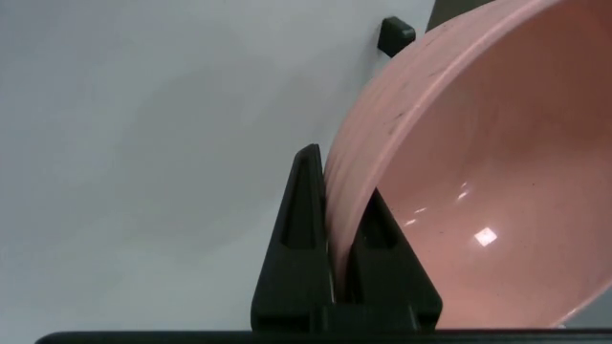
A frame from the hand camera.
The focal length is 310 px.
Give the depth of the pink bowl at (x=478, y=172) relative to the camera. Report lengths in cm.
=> 15.5 cm
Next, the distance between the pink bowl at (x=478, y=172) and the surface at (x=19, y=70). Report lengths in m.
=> 0.224 m
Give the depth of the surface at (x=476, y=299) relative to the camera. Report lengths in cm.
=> 14.9 cm
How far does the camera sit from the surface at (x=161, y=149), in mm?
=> 204 mm
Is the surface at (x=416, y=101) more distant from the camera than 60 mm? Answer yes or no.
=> Yes
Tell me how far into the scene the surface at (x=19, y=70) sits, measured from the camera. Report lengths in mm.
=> 143 mm
